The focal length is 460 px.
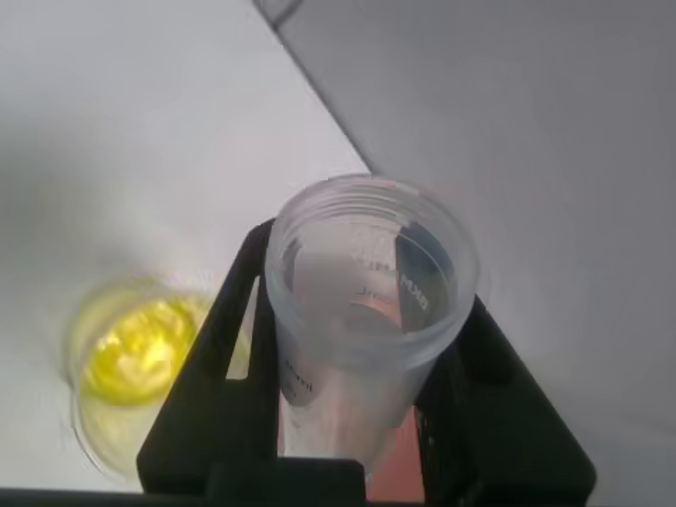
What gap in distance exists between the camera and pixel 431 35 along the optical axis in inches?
9.73

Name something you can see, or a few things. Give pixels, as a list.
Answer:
- emptied tube (365,304)

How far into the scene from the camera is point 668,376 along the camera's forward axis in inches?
12.62

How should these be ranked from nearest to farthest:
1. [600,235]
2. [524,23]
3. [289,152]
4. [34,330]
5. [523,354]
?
[524,23]
[34,330]
[600,235]
[289,152]
[523,354]

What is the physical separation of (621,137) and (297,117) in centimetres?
19.5

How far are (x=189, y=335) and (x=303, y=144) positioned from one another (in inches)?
6.05

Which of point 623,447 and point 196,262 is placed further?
point 623,447

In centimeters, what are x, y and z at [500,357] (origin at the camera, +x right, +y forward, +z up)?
(3.0, 8.8, -1.9)

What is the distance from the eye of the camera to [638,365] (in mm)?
332

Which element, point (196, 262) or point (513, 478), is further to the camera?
point (196, 262)

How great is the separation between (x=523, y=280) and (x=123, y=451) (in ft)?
0.95

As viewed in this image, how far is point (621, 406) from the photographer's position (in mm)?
378

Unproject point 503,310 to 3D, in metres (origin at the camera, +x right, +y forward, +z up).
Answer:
(0.134, 0.382, -0.046)

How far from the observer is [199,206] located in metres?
0.28

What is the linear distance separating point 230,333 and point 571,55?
0.20 metres

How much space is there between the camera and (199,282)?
0.932 feet

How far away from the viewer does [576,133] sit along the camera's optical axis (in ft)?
0.77

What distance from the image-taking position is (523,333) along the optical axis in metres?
0.39
